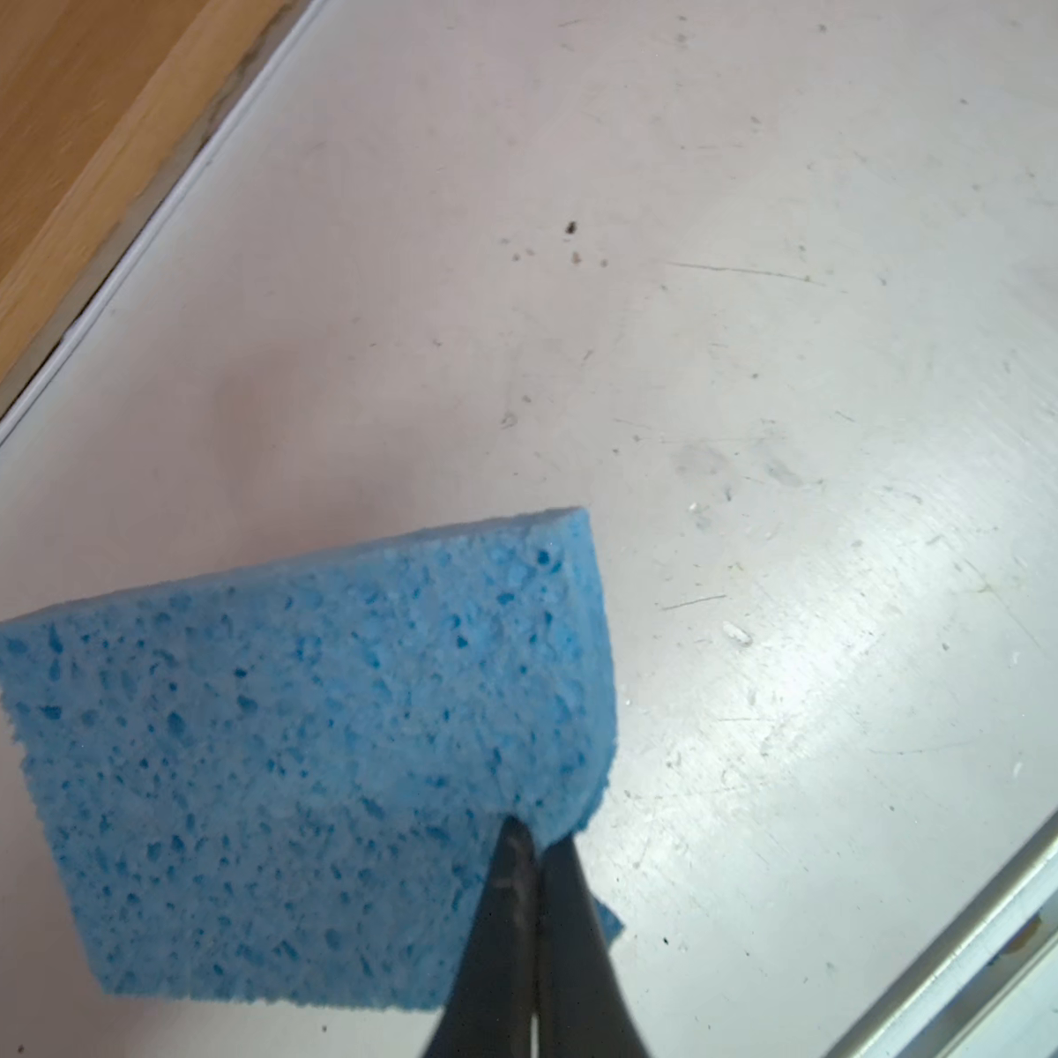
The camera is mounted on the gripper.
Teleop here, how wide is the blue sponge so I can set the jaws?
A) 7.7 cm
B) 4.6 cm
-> A) 7.7 cm
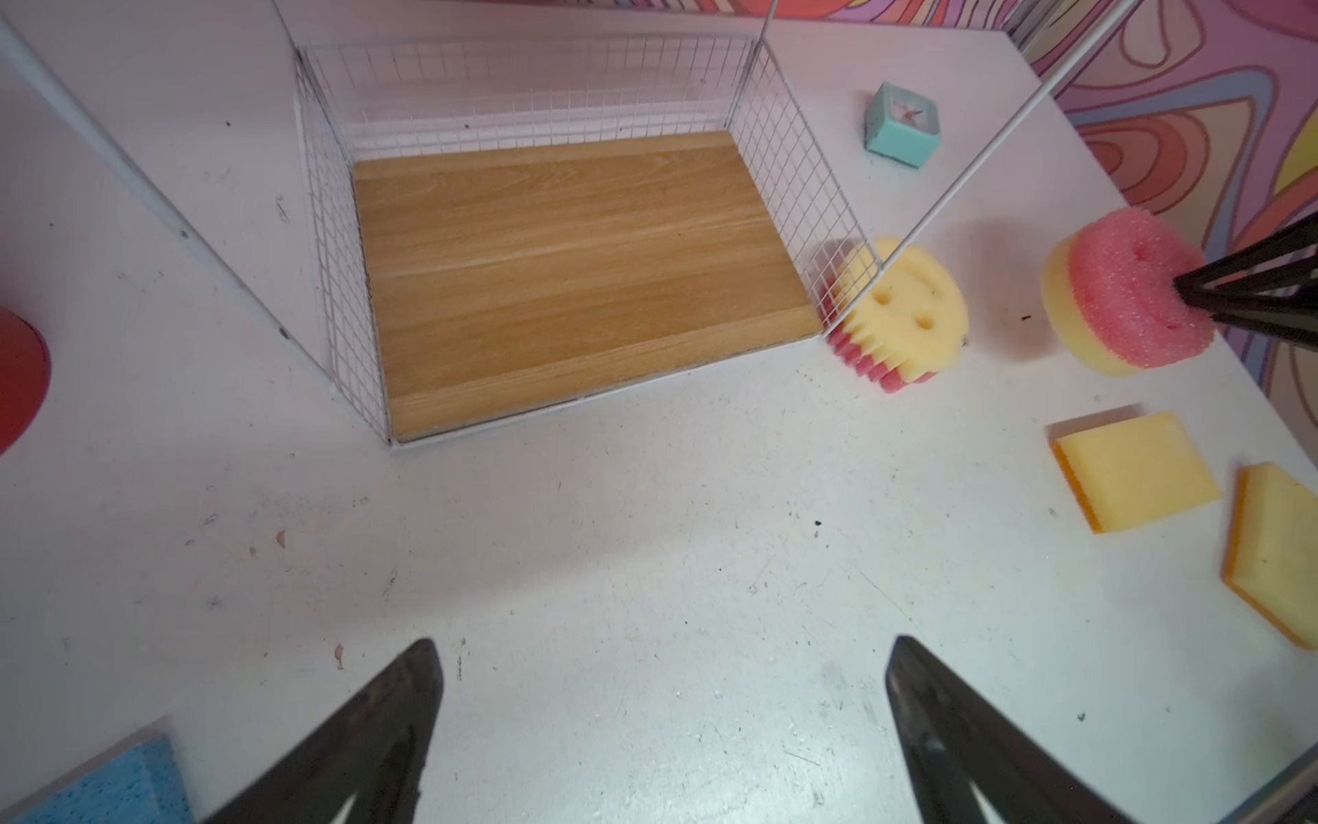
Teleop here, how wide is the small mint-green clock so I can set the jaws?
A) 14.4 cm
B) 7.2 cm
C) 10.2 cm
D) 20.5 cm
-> B) 7.2 cm
